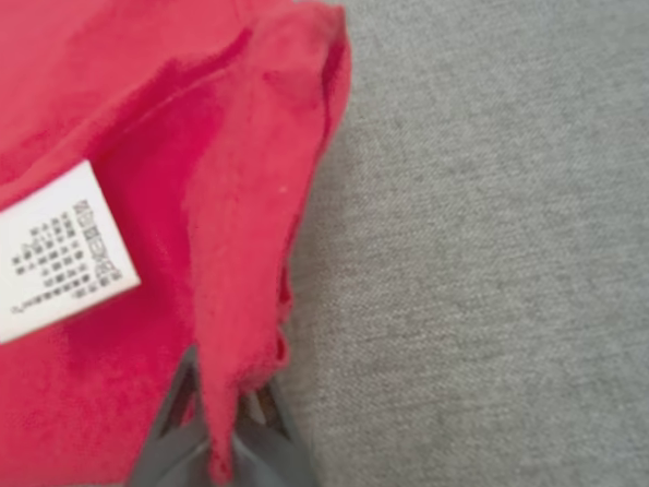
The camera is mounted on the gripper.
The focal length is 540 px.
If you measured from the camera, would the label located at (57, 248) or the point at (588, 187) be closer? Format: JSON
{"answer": "label located at (57, 248)"}
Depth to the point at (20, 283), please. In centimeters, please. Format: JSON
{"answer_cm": 9.3}
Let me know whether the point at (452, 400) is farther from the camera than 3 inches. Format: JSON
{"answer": true}
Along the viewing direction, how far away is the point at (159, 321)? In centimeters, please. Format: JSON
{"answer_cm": 11.5}
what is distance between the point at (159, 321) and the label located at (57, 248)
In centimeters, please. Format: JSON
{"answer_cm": 2.9}
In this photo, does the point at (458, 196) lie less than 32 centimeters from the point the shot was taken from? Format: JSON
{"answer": true}
